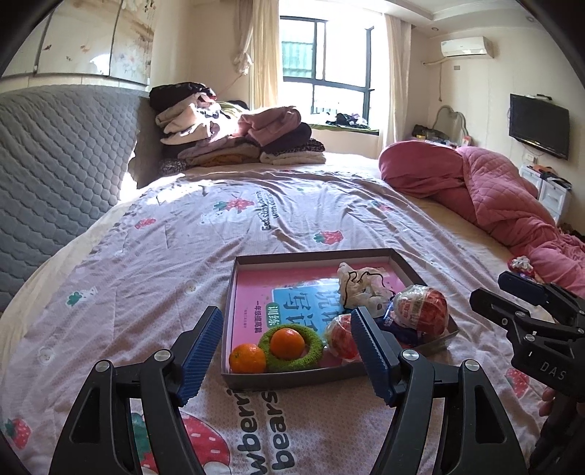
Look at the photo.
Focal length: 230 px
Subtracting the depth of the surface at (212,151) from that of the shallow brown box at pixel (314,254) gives -75.9 centimeters.
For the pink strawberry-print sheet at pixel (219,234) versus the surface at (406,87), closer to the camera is the pink strawberry-print sheet at pixel (219,234).
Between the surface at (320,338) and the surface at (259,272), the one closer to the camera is the surface at (320,338).
